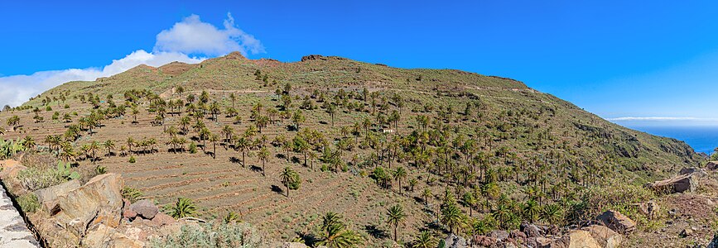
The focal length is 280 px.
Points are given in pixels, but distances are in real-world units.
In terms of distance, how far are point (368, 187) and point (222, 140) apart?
37.3m

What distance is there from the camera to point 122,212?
10.9 meters

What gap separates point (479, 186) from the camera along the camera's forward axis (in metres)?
78.5

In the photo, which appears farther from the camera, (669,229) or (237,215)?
(237,215)

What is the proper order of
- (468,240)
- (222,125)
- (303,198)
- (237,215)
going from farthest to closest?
(222,125)
(303,198)
(237,215)
(468,240)

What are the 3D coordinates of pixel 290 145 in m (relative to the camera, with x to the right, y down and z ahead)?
(-16.74, 5.35, 69.31)

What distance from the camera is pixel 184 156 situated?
58.3 metres

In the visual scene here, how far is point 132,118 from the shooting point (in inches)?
2940

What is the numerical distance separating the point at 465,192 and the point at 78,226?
76.6m

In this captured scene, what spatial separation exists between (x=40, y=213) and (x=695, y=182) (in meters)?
27.7

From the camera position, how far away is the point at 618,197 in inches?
543

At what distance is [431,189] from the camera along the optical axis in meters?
71.7

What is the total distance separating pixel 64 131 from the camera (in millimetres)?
63219

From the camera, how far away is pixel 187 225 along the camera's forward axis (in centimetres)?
793

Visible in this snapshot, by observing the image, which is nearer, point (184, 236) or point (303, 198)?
point (184, 236)

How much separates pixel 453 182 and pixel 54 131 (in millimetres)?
96640

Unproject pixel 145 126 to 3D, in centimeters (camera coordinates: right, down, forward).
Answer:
(-5274, 72, 7025)

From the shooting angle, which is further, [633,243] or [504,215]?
[504,215]

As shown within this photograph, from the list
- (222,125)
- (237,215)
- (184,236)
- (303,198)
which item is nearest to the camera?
(184,236)

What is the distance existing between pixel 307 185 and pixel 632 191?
51977 mm

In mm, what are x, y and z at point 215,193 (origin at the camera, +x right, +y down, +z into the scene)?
(-24008, 11588, 47688)

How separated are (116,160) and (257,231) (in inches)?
2407

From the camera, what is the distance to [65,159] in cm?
4878
